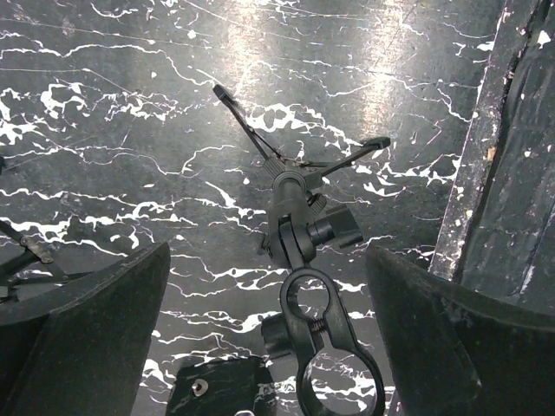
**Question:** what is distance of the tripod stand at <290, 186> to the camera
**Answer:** 0.204 m

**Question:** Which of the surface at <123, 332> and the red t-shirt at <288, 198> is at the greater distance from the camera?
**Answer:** No red t-shirt in view, so I can't say.

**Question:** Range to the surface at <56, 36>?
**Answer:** 0.296 m

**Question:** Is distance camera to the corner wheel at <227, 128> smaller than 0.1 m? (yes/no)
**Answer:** I don't see any corner wheel in this image.

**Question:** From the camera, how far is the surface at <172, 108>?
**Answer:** 0.311 m

